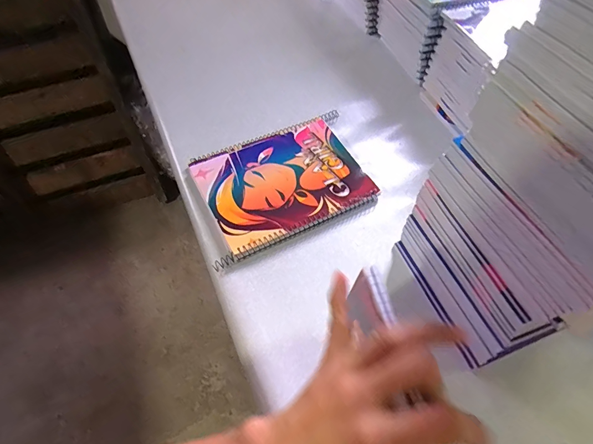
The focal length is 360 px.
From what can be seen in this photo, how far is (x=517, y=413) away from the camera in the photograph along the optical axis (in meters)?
0.33

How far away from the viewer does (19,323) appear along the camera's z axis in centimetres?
116.9

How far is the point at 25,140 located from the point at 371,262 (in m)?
1.25

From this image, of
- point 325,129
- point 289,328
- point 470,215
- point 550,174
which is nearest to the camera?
point 550,174

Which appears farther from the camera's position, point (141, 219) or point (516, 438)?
point (141, 219)

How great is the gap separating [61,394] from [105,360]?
0.464 ft

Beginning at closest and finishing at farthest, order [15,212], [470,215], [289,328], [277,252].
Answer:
[470,215] → [289,328] → [277,252] → [15,212]

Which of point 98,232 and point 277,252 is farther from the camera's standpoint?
point 98,232

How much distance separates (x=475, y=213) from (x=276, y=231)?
0.20 metres

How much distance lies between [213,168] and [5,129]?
1057mm

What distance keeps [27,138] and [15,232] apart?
38.9cm

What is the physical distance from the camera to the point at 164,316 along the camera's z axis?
3.921 ft

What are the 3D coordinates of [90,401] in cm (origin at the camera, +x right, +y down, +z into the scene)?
(-61.0, 53.3, 106.4)

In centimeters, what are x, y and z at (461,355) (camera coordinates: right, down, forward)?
(15.6, 12.6, 33.8)

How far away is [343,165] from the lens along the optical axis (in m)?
0.47

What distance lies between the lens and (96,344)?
3.762ft

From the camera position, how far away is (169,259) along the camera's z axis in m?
1.30

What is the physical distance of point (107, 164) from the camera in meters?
1.28

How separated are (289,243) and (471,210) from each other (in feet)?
0.65

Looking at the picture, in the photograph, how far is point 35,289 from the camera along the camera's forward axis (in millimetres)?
1241

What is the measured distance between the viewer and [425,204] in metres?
0.35

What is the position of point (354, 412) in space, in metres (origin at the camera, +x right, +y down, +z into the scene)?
(0.030, 0.099, 0.187)

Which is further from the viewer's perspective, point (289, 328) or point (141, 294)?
point (141, 294)
